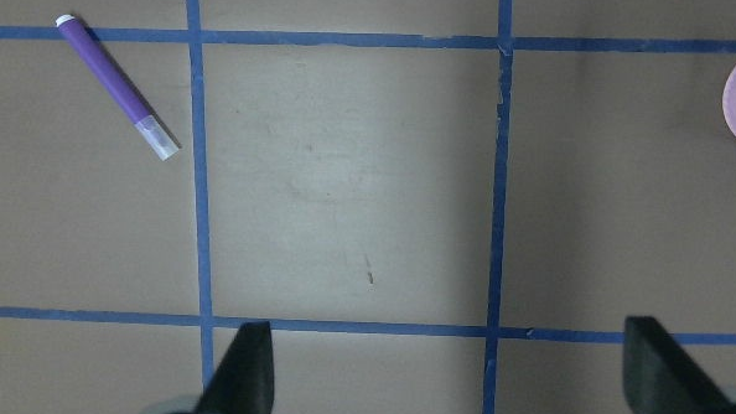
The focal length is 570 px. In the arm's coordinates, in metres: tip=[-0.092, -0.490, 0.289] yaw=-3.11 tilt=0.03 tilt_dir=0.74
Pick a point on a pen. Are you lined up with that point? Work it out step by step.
Pen: at (70, 26)
Going straight down, the gripper lands at: (427, 146)
Gap right in the picture ~ -0.272 m
Gap up in the picture ~ 0.102 m
Picture right, in the arm's axes = (cos(yaw), sin(yaw)) = (cos(-3.11), sin(-3.11)) = (-1.000, -0.032)
Picture up, in the arm's axes = (-sin(yaw), cos(yaw)) = (0.032, -1.000)
Move = gap right * picture right + gap up * picture up = -0.272 * (-1.000, -0.032) + 0.102 * (0.032, -1.000) = (0.275, -0.093) m
Target = tip + move = (-0.092, -0.490) + (0.275, -0.093) = (0.183, -0.583) m
Length of the move = sqrt(0.275**2 + (-0.093)**2) = 0.290 m
Lined up (within 0.02 m)? 0.290 >= 0.02, so no
